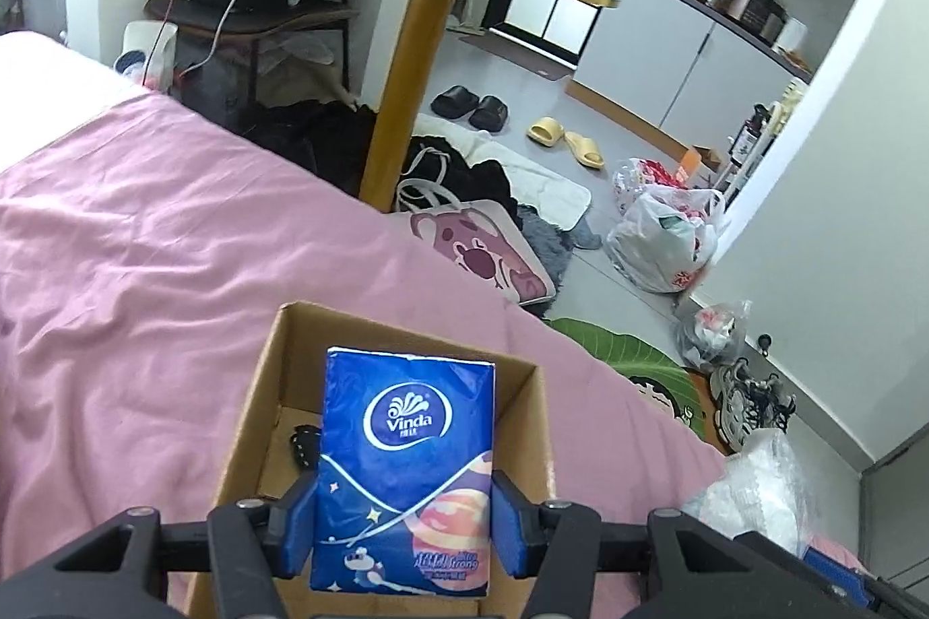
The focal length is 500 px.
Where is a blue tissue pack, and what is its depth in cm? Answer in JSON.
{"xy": [404, 476], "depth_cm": 12.9}
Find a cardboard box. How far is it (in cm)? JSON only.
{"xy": [524, 454], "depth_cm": 26.4}
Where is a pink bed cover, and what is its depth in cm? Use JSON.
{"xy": [142, 251], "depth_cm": 36.6}
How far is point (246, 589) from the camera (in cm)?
6.9
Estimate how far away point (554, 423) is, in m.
0.359
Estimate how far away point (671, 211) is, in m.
1.102
